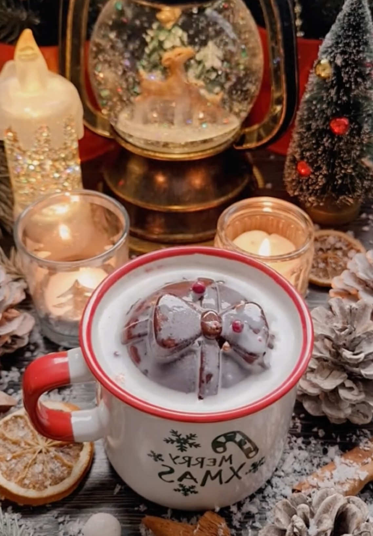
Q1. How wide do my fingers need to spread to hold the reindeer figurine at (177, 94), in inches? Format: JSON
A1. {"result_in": 2.1}

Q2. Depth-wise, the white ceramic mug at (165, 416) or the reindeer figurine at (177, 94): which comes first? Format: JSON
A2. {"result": "white ceramic mug"}

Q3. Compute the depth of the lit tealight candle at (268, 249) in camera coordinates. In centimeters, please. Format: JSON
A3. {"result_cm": 58.8}

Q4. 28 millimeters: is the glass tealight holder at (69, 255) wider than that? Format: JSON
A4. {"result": true}

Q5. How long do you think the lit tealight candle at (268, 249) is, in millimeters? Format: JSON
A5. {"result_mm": 35}

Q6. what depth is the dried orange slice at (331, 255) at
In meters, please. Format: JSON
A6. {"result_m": 0.619}

